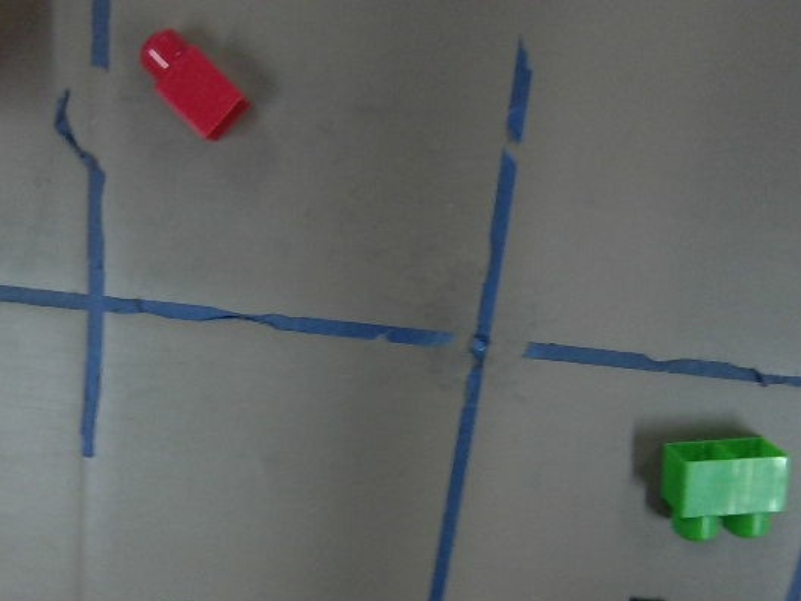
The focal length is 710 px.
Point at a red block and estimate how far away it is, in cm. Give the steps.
Position in the image: (191, 84)
Edge pixels: (169, 102), (210, 61)
Apparent size = sqrt((210 - 169)^2 + (102 - 61)^2) = 58 px
Physical size ≈ 3.0 cm
Distance from the camera = focal length * physical size / apparent size = 710 * 3.0 / 58 = 36.7 cm
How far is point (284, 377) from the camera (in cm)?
44.2
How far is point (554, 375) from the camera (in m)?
0.439
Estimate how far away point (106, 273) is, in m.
0.428
